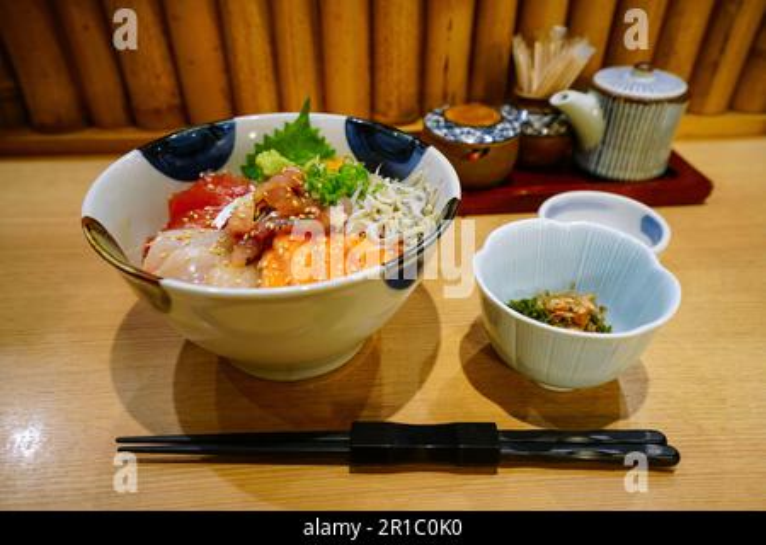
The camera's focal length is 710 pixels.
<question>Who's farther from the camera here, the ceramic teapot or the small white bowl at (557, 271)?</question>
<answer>the ceramic teapot</answer>
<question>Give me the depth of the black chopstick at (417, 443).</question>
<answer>0.290 metres</answer>
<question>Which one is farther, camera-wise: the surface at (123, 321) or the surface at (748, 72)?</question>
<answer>the surface at (748, 72)</answer>
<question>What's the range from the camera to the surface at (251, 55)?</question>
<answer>0.514 metres</answer>
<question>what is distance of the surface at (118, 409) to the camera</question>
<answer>0.318 metres</answer>
